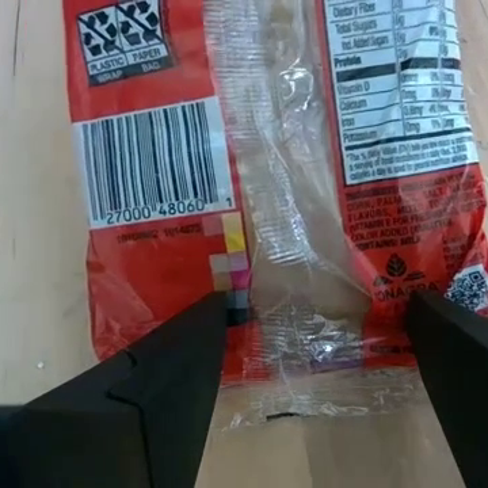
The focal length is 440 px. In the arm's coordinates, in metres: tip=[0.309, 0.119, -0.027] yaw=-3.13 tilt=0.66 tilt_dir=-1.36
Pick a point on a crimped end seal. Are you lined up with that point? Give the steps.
Crimped end seal: at (311, 344)
Going straight down, the gripper lands at: (332, 315)
Gap right in the image: about -0.004 m
Gap up in the image: about -0.008 m
Image right, in the arm's axes = (cos(yaw), sin(yaw)) = (cos(-3.13), sin(-3.13)) = (-1.000, -0.012)
Image up, in the arm's axes = (-sin(yaw), cos(yaw)) = (0.012, -1.000)
Move = gap right * image right + gap up * image up = -0.004 * (-1.000, -0.012) + (-0.008) * (0.012, -1.000) = (0.004, 0.008) m
Target = tip + move = (0.309, 0.119) + (0.004, 0.008) = (0.313, 0.127) m
Length of the move = sqrt(0.004^2 + 0.008^2) = 0.009 m
Lined up (within 0.02 m)? 0.009 < 0.02, so yes
